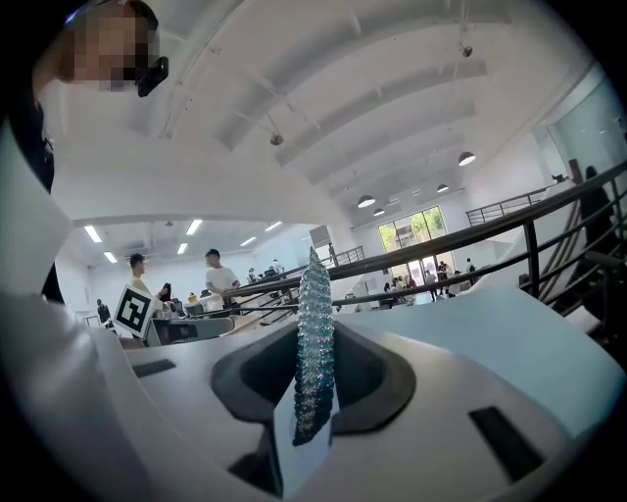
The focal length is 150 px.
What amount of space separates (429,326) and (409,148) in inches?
214.83

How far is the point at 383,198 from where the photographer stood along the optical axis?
20.691 feet

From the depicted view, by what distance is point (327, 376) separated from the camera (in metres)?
0.073

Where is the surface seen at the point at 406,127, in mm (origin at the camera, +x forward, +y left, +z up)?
(2960, -2485, 3303)

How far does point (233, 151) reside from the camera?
2.475m

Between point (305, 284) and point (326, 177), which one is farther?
point (326, 177)

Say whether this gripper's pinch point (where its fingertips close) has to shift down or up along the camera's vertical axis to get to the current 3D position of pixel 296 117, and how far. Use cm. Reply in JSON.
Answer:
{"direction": "up", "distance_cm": 273.4}

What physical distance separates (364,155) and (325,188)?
1.899 meters

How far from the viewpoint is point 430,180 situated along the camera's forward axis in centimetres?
498.1

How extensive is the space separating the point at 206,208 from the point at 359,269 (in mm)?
2368

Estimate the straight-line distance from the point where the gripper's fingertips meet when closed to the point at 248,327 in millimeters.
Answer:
1353

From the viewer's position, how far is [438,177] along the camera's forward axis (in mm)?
4783

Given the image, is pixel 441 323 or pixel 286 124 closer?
pixel 441 323

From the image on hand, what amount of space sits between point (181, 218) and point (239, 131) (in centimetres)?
187.0

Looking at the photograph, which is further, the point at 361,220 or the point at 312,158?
the point at 361,220

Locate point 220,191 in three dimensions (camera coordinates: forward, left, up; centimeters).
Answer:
(220.5, 162.3, 99.1)

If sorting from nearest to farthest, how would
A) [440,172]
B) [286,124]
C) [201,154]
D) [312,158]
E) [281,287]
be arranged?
[281,287] < [201,154] < [286,124] < [312,158] < [440,172]

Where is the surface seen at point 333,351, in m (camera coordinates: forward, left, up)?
(0.081, -0.012, -0.064)

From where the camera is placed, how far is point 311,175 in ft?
14.942

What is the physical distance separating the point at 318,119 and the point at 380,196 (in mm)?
4696

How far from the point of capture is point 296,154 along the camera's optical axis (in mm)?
3341

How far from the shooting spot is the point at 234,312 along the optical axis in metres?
1.548

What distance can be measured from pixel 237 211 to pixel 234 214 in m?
0.087

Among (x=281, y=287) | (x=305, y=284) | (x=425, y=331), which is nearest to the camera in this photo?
(x=305, y=284)

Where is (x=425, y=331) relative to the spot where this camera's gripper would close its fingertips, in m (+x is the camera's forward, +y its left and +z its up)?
(0.311, -0.407, -0.247)

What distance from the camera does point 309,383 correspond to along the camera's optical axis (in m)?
0.070

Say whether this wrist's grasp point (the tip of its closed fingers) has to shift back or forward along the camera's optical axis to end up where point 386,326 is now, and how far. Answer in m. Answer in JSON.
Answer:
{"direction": "forward", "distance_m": 0.450}
